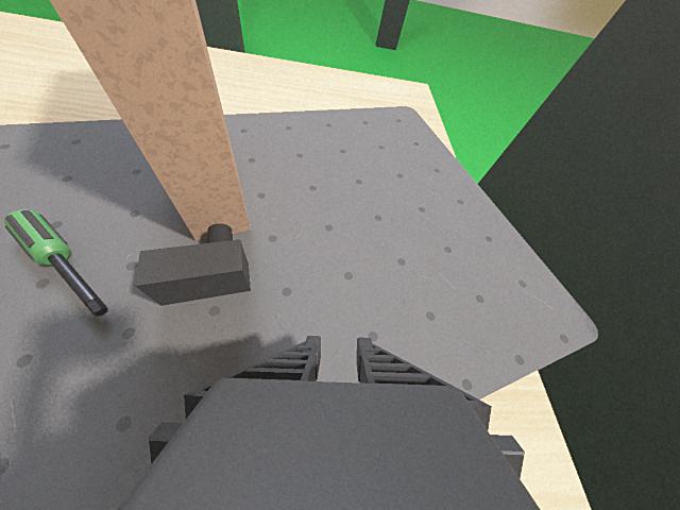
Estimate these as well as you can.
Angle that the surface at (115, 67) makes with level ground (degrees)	90
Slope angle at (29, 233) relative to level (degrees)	7
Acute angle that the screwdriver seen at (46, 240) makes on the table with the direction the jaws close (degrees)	37
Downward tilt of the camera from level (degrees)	57
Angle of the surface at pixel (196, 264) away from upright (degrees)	90
